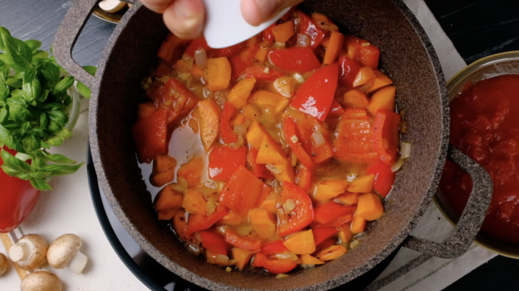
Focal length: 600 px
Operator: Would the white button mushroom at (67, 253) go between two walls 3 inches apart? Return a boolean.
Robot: True
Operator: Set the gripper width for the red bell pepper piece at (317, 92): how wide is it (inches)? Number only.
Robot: 1.2
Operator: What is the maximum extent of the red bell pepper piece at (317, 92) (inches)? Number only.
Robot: 2.0
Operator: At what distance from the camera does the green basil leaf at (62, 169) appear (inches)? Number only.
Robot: 20.8
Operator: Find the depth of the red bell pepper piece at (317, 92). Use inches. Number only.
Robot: 20.4
